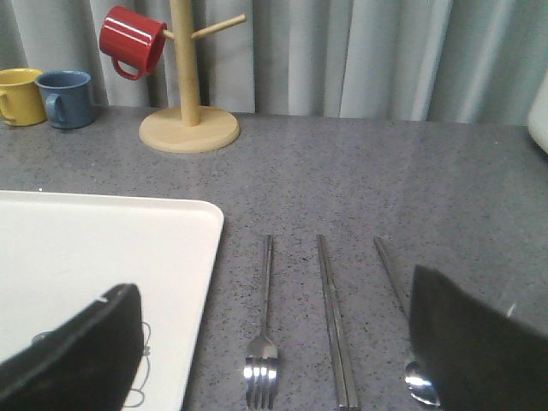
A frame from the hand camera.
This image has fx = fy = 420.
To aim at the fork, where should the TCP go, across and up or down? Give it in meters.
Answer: left: 0.012, down: 0.158
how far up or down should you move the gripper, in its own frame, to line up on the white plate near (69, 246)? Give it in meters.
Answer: down: 0.124
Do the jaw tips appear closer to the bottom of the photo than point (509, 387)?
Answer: no
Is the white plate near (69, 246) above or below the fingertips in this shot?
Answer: above
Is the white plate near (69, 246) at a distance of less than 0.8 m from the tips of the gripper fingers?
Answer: yes
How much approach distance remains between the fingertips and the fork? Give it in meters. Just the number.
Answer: 0.165
